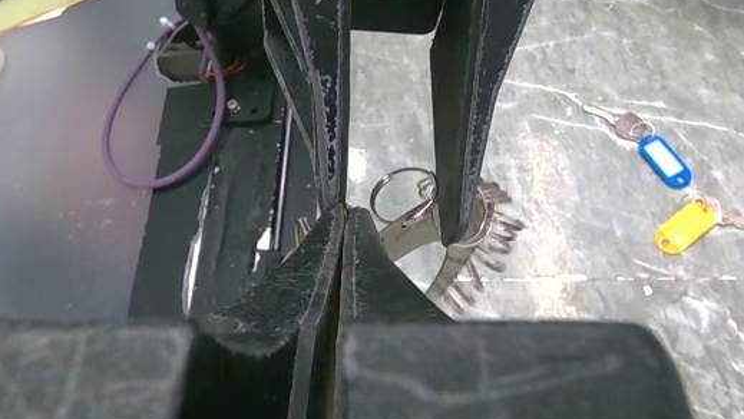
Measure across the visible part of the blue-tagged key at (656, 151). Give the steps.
Actual size ~ 8.4 cm
Edge pixels: (610, 111), (690, 182)
Size in pixels = sqrt((690 - 610)**2 + (182 - 111)**2) = 107 px
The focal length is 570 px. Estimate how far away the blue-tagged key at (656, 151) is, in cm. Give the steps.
Depth = focal length * actual size / size in pixels = 570 * 8.4 / 107 = 44.7 cm
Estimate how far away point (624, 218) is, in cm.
43.4
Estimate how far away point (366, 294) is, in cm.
8.7
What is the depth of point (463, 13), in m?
0.158
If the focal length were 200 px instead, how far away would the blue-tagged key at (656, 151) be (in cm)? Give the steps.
Depth = focal length * actual size / size in pixels = 200 * 8.4 / 107 = 15.7 cm
